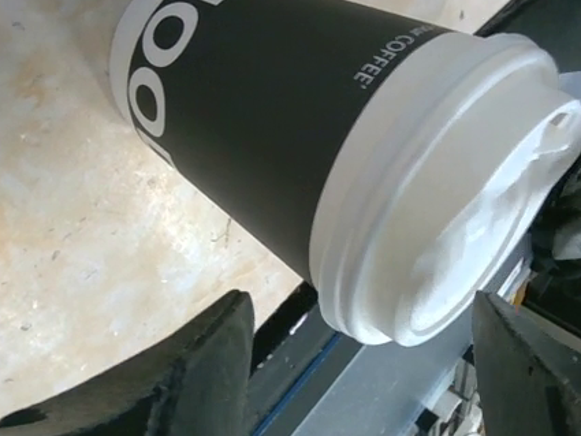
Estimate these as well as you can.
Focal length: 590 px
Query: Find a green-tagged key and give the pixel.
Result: This image doesn't seem to have a green-tagged key in it.
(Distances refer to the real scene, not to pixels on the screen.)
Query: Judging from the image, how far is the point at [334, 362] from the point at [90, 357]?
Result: 24.4 cm
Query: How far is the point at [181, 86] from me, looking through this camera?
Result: 15.9 cm
